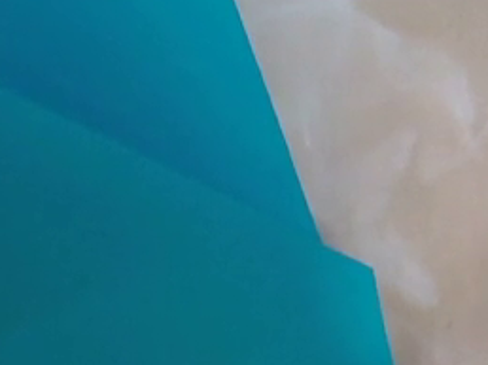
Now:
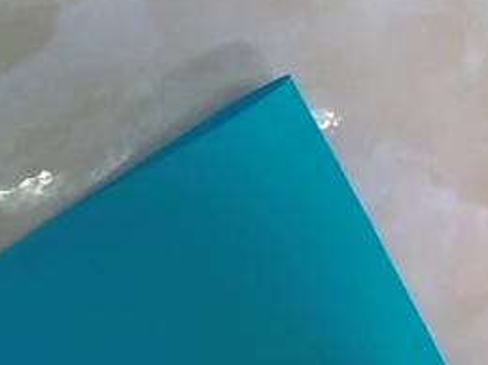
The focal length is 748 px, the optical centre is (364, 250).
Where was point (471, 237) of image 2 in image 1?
[367, 56]
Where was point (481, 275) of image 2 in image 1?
[375, 103]
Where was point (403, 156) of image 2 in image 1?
out of view
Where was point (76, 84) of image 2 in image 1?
out of view
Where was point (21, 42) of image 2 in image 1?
out of view
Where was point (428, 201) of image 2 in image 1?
out of view
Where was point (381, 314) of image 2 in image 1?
[254, 105]
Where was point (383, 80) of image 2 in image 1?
out of view
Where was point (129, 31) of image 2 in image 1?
out of view
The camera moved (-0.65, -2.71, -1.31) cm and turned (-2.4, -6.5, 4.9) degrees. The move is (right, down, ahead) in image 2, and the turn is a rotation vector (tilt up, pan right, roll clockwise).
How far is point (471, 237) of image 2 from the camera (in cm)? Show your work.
Same point in image 1: (367, 56)
Lens distortion: small
Without the rotation = (367, 56) rotated by (2.4, 6.5, -4.9) degrees = (434, 18)
Parallax in y = 18 - 237 = -219 px
Pixels from centre = 18 - 250 = -232 px
Depth = (focal length · move down - pixels from centre · move ahead) / parallax = (748 · (-2.71) - (-232) · (-1.31)) / (-219) = (-2027.08 - 303.92) / (-219) = -2331 / (-219) = 10.6 cm
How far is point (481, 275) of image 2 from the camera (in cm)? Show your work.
Same point in image 1: (375, 103)
Lens distortion: small
Without the rotation = (375, 103) rotated by (2.4, 6.5, -4.9) degrees = (447, 65)
Parallax in y = 65 - 275 = -210 px
Pixels from centre = 65 - 250 = -185 px
Depth = (focal length · move down - pixels from centre · move ahead) / parallax = (748 · (-2.71) - (-185) · (-1.31)) / (-210) = (-2027.08 - 242.35) / (-210) = -2269.43 / (-210) = 10.8 cm
